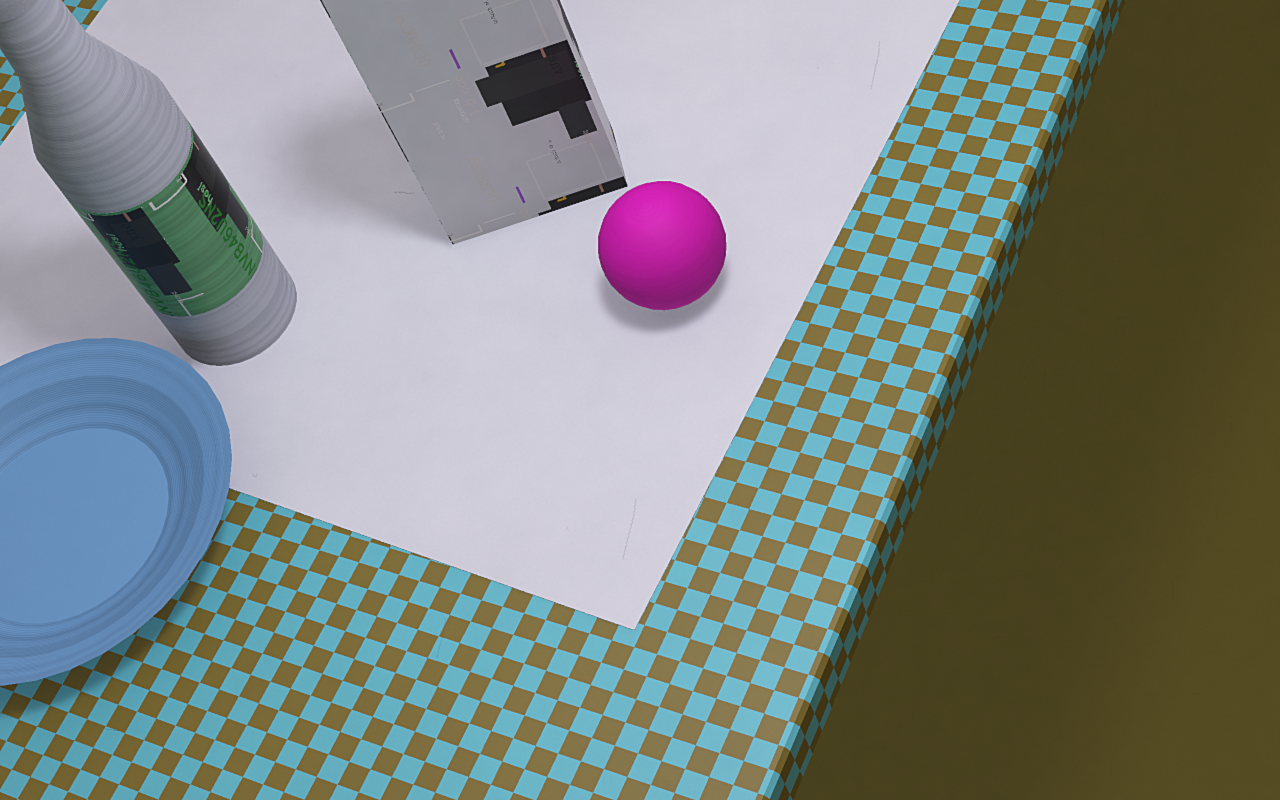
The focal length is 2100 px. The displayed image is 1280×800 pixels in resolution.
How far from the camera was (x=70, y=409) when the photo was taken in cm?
95.6

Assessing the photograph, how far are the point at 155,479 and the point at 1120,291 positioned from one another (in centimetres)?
109.7

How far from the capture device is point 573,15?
1023mm

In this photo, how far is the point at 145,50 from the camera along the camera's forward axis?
1088 mm

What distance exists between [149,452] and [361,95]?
0.699ft

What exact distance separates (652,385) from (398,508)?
0.393 ft

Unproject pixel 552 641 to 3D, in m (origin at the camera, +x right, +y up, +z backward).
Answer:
(-0.035, -0.096, -0.837)

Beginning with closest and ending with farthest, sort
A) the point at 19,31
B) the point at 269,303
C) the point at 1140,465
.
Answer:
1. the point at 19,31
2. the point at 269,303
3. the point at 1140,465

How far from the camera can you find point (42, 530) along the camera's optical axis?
3.044 feet

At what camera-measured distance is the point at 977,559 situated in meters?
1.712

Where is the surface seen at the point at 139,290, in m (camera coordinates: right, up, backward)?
(-0.220, 0.048, -0.922)

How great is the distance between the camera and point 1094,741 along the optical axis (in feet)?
5.261

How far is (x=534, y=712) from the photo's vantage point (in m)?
0.822

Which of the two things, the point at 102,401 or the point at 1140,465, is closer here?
the point at 102,401

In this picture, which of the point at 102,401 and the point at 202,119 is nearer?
the point at 102,401

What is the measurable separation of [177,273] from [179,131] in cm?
6.7

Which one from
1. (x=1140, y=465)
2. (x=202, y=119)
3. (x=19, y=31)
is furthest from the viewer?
(x=1140, y=465)

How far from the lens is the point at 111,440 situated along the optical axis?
3.103ft

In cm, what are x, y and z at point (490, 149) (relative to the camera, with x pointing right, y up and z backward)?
(-6.5, 10.9, -91.7)

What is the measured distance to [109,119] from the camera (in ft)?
2.741

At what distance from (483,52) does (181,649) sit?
279mm

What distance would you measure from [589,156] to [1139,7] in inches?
46.80

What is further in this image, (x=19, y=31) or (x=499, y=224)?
(x=499, y=224)
